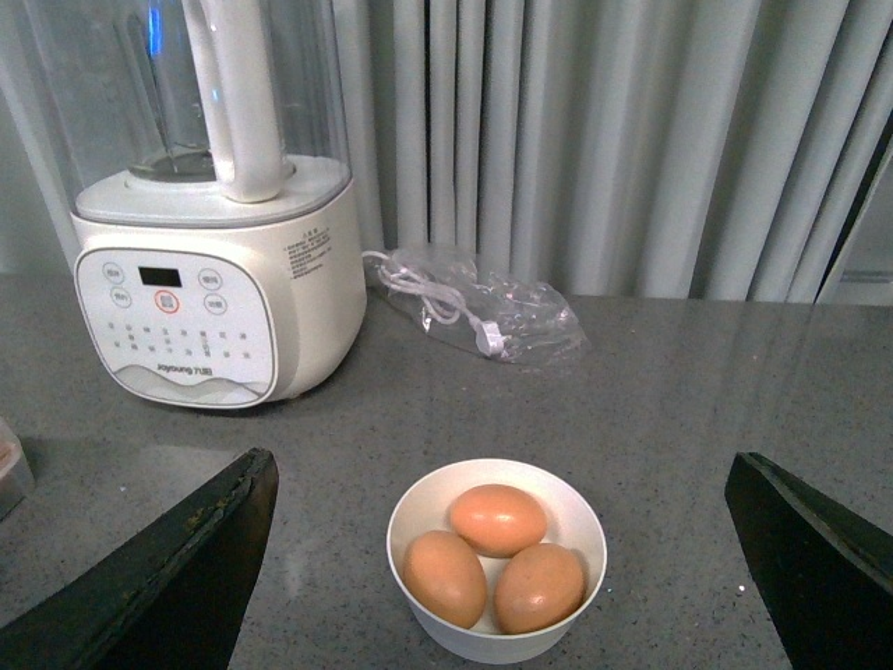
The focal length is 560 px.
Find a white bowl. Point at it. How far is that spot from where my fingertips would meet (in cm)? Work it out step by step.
Where the fingertips would meet: at (491, 467), depth ≈ 10.0 cm
White bowl: at (420, 512), depth ≈ 33.2 cm
Forward = object depth − fingertip depth = 33.2 − 10.0 = 23.2 cm
Right of the fingertips ≈ -2.4 cm
Down from the fingertips ≈ 7.9 cm
Total distance = √(forward² + right² + down²) = √(23.2² + (-2.4)² + 7.9²) = 24.6 cm
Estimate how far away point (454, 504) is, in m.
0.34
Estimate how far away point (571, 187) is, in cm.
64.0
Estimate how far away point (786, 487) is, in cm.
8.6
